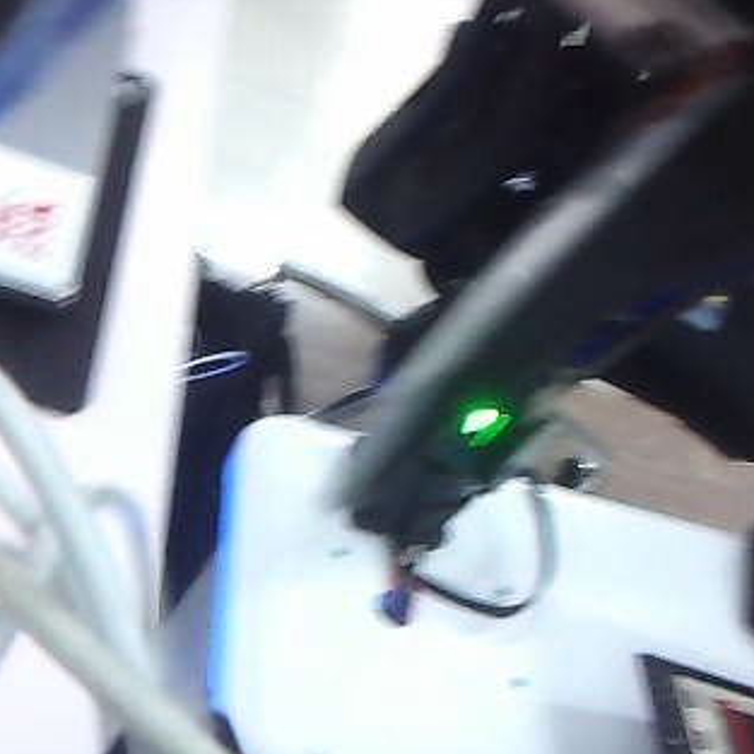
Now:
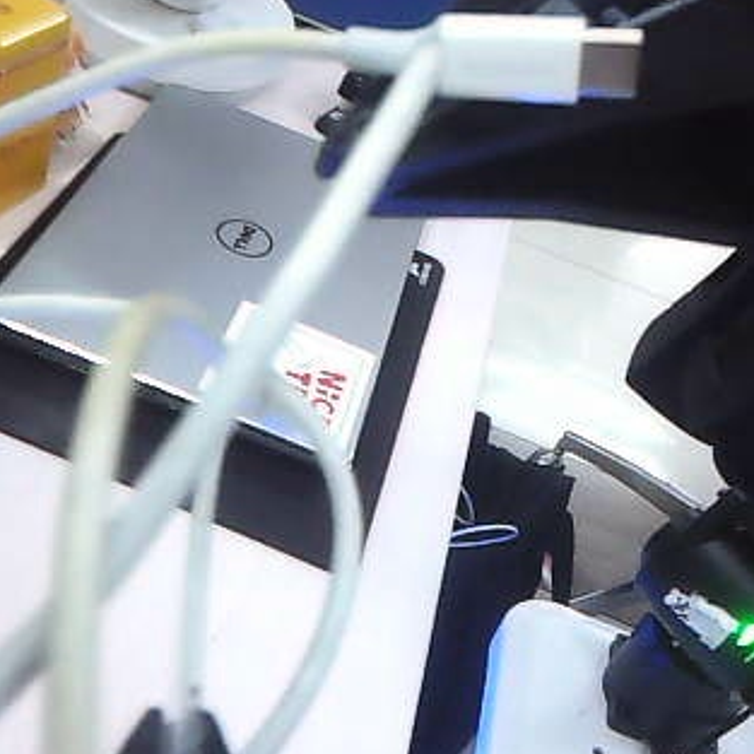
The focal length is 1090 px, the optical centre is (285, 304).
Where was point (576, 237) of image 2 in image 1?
[276, 68]
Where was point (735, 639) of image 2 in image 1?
[460, 427]
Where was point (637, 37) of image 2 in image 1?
out of view
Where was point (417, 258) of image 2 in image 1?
[123, 78]
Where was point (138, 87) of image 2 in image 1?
out of view
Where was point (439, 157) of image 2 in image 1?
moved
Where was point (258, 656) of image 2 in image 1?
out of view
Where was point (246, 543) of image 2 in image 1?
out of view
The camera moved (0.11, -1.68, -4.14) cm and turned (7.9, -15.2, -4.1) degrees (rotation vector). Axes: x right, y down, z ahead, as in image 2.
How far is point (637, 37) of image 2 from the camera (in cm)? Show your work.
Match in image 1: out of view, so can't triangulate
Depth ≈ 13.9 cm
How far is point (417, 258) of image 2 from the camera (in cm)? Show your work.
Match in image 1: (123, 78)
Lens distortion: small
Corrected for the turn = (123, 78) rotated by (-7.9, 15.2, 4.1) degrees = (425, 232)
Disparity in y = 232 − 258 = -26 px
Pixels from centre = 232 − 304 = -72 px
Depth = (focal length × move down − pixels from centre × move ahead) / disparity = (1090 × (-1.68) − (-72) × (-4.14)) / (-26) = (-1831.2 − 298.08) / (-26) = -2129.28 / (-26) = 81.9 cm
